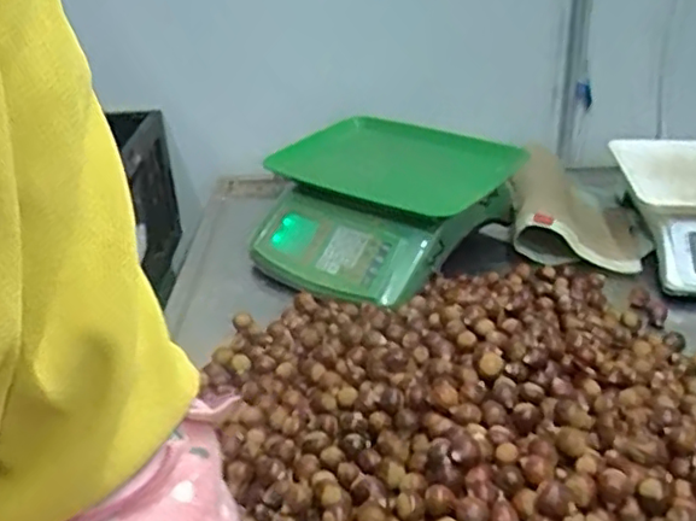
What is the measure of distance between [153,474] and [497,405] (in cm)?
38.8

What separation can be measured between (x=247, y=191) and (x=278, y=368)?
485mm

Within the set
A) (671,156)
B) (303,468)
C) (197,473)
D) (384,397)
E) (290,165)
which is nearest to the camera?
(197,473)

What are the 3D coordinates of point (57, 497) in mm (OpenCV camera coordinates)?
(-105, 85, 264)

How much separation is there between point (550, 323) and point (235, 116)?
67.8cm

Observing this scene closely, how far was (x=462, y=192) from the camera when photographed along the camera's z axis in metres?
0.88

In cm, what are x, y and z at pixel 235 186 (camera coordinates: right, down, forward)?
(-17.6, -11.6, 114.6)

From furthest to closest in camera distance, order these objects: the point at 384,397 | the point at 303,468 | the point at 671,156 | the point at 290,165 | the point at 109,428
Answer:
1. the point at 671,156
2. the point at 290,165
3. the point at 384,397
4. the point at 303,468
5. the point at 109,428

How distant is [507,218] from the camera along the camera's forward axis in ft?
3.07

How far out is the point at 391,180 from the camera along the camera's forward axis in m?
0.91

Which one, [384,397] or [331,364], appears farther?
[331,364]

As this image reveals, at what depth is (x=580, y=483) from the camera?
1.687ft

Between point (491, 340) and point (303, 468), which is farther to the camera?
point (491, 340)

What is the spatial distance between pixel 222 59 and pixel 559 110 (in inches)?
22.26

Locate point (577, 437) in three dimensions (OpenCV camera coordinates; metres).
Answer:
(0.172, 0.133, 0.550)

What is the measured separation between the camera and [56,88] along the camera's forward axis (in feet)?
0.75

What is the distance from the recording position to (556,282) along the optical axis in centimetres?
83.9

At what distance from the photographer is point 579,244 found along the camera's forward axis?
906mm

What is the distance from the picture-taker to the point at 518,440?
0.57 metres

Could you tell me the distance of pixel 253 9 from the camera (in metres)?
1.22

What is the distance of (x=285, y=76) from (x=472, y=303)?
1.897 feet

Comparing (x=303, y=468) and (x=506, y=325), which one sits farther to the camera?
(x=506, y=325)

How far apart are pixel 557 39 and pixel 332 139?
0.31 m
